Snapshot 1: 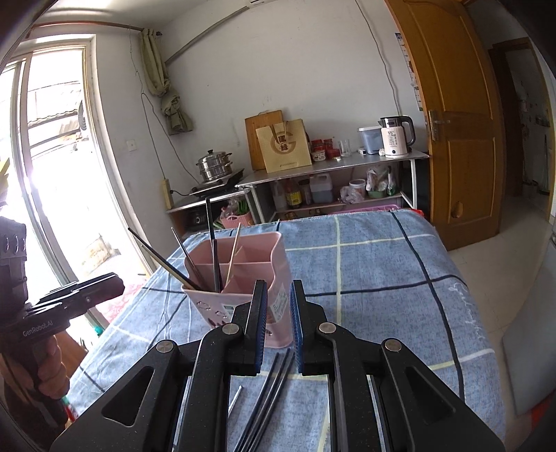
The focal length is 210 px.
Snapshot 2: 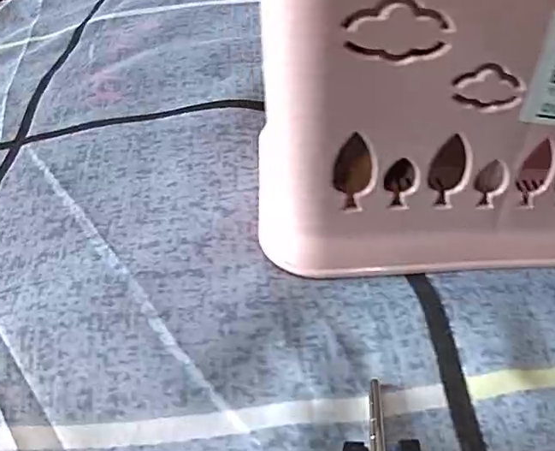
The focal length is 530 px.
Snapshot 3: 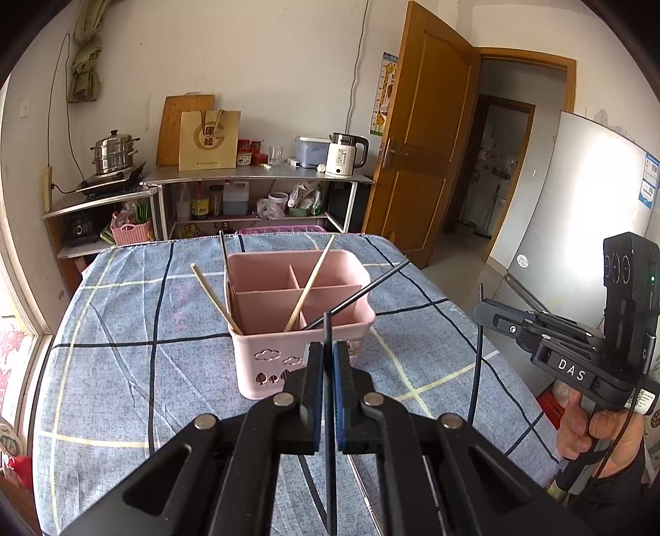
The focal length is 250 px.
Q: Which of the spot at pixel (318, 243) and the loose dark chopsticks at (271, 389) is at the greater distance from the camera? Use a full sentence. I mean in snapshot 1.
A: Of the spot at pixel (318, 243) and the loose dark chopsticks at (271, 389), the more remote from the camera is the spot at pixel (318, 243).
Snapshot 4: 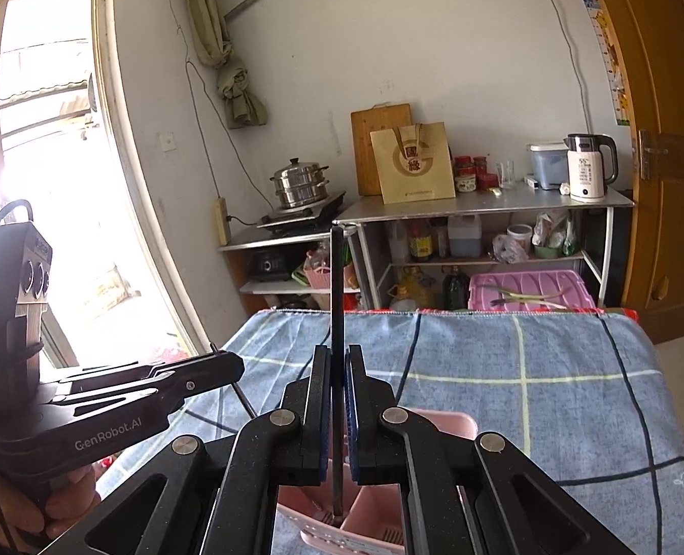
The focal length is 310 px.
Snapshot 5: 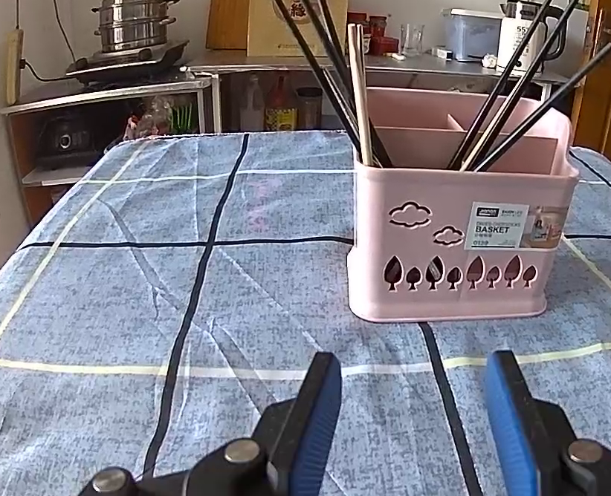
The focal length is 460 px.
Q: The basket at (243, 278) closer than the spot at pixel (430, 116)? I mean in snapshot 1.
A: Yes
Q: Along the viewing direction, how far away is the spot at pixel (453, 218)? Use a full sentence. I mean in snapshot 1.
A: The distance between the camera and the spot at pixel (453, 218) comes out to 109.0 cm.
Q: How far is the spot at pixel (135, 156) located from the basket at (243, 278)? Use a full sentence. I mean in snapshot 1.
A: The spot at pixel (135, 156) and the basket at (243, 278) sit about 149.4 cm from each other.
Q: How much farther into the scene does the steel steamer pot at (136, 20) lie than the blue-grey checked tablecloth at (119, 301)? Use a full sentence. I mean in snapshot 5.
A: The steel steamer pot at (136, 20) is more remote from the camera than the blue-grey checked tablecloth at (119, 301) by 91.2 cm.
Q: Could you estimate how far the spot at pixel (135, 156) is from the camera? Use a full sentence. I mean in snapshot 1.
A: The distance between the lens and the spot at pixel (135, 156) is 123.7 cm.
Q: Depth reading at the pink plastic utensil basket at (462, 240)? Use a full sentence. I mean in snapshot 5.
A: The range from the camera to the pink plastic utensil basket at (462, 240) is 28.1 cm.
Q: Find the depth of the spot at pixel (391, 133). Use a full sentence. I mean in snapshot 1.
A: Relative to the camera, the spot at pixel (391, 133) sits at a depth of 96.3 cm.
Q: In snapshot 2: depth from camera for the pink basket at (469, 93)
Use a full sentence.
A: Looking through the camera, the pink basket at (469, 93) is about 12.9 cm away.
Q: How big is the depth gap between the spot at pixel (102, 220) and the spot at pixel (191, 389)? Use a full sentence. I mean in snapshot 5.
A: Relative to the spot at pixel (191, 389), the spot at pixel (102, 220) is further back by 18.5 cm.
